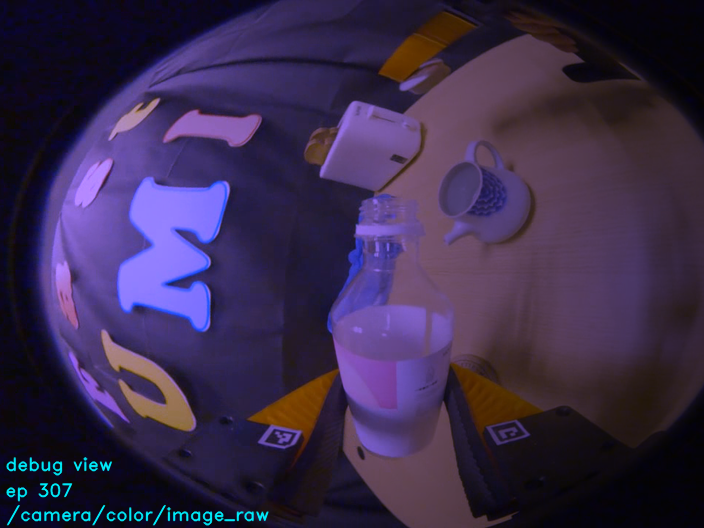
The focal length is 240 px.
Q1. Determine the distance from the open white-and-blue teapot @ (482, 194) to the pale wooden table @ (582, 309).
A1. 5 inches

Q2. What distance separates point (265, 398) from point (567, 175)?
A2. 29 inches

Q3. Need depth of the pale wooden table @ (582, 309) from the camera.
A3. 4 inches

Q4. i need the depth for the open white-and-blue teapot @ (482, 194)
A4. 6 inches

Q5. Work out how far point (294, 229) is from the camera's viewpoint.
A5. 21 inches

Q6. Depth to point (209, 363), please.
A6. 18 inches

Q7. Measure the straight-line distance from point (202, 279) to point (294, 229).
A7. 10 inches

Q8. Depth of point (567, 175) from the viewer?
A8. 5 inches

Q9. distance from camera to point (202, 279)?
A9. 18 inches

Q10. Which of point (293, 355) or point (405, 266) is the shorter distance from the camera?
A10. point (405, 266)

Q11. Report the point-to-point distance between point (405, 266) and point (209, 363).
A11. 23 inches

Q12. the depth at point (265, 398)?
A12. 19 inches

